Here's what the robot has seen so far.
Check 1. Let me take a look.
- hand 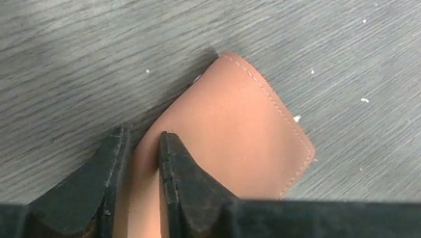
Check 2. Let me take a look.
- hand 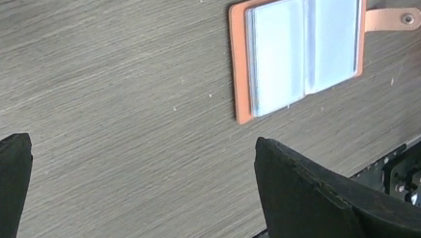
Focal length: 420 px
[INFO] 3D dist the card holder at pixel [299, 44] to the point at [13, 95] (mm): 242
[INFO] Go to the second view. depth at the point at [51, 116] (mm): 273
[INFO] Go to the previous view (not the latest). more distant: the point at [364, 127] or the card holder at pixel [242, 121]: point at [364, 127]
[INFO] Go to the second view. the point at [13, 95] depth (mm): 253
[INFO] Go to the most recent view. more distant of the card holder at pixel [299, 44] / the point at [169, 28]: card holder at pixel [299, 44]
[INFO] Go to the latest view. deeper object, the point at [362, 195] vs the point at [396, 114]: point at [396, 114]
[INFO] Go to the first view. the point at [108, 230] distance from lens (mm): 81
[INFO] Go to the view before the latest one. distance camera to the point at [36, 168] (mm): 131
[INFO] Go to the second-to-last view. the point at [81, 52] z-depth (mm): 128
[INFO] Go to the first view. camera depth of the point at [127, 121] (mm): 149
